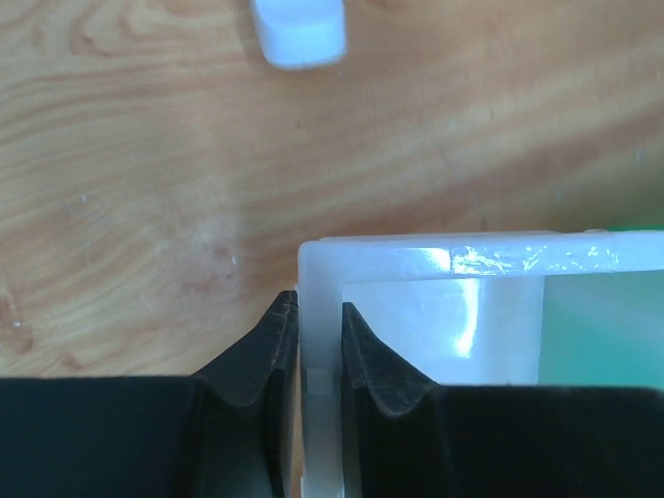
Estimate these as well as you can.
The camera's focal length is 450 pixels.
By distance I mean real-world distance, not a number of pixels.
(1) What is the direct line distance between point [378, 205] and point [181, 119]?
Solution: From point [378, 205] to point [181, 119] it is 85 mm.
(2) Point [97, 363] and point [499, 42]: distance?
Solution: The actual distance between point [97, 363] and point [499, 42] is close to 212 mm.
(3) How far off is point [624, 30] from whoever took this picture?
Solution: The camera sees point [624, 30] at a depth of 186 mm.
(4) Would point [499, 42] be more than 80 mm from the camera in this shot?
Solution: Yep
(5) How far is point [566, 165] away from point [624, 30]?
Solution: The distance of point [566, 165] from point [624, 30] is about 58 mm.
